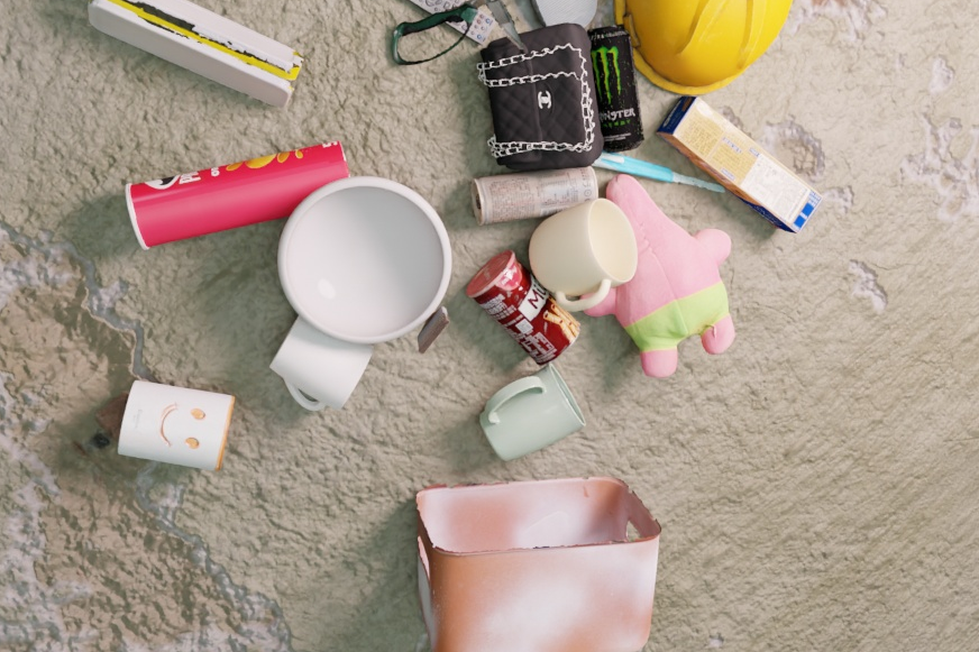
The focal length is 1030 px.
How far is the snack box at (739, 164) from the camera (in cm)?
120.5
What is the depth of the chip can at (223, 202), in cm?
107.6
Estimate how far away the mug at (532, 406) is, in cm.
118.2
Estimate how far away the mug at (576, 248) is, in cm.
113.7
